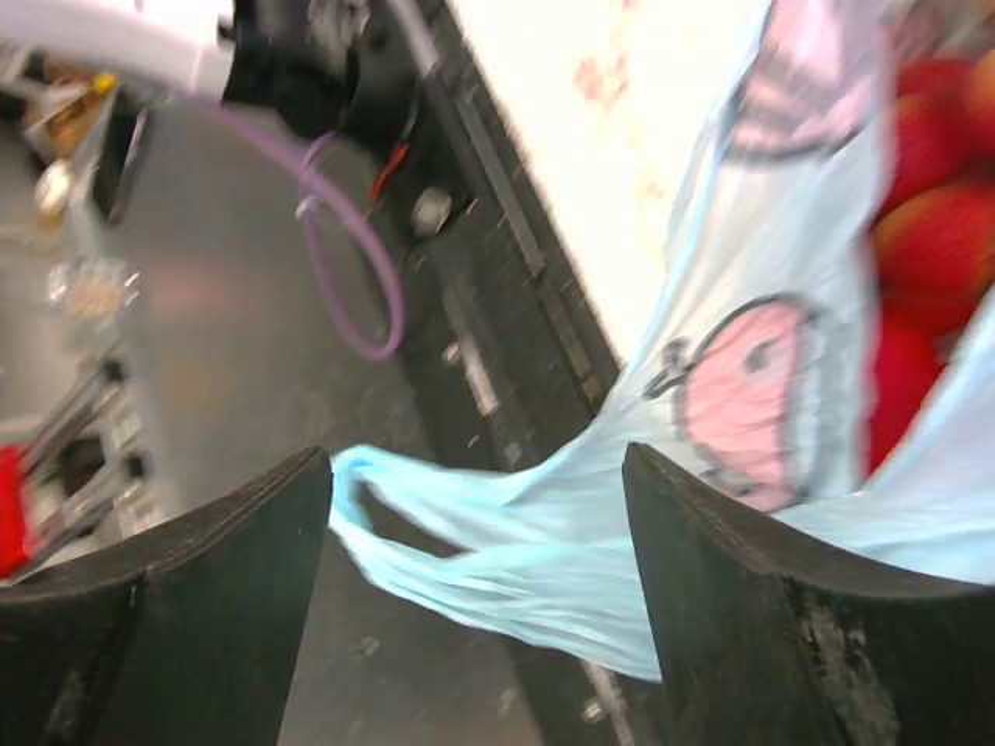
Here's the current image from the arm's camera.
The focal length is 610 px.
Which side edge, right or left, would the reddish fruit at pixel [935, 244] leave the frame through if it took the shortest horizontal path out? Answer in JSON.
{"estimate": "right"}
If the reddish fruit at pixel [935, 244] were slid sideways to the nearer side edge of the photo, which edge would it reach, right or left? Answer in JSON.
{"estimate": "right"}
